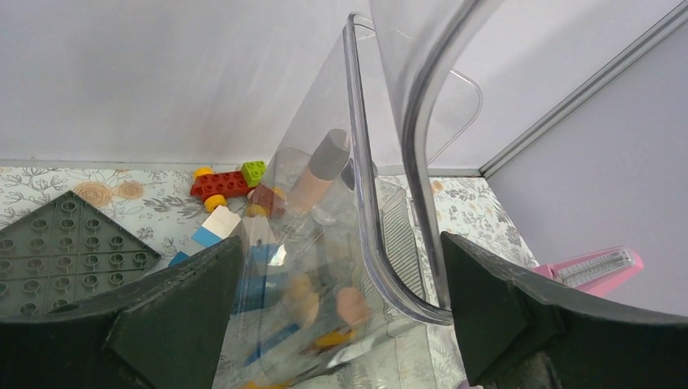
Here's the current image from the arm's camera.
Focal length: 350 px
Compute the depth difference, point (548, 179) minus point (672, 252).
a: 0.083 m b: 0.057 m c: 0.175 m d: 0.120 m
c
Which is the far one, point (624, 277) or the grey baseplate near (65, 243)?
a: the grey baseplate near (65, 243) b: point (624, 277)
b
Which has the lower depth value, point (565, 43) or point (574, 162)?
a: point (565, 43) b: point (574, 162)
a
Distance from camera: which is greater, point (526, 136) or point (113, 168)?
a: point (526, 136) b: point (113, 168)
a
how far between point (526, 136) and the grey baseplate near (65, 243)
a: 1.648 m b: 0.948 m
b
